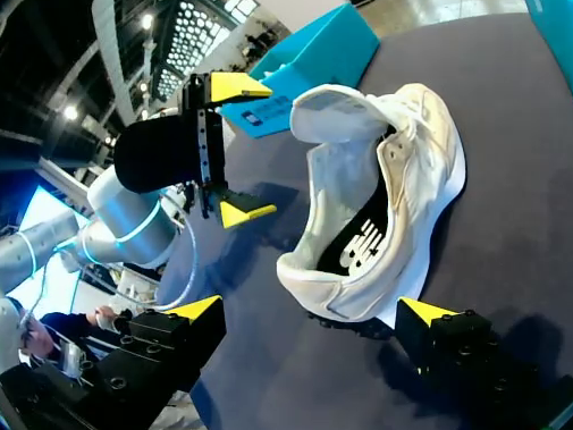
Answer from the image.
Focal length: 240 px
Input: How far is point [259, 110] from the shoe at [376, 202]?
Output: 0.423 m
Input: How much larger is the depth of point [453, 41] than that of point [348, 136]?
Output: 0.088 m
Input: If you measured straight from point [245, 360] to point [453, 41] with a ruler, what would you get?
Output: 0.664 m
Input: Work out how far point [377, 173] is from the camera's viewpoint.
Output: 0.211 m
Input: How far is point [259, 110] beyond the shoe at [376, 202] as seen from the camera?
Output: 0.316 m
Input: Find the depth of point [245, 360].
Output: 0.304 m
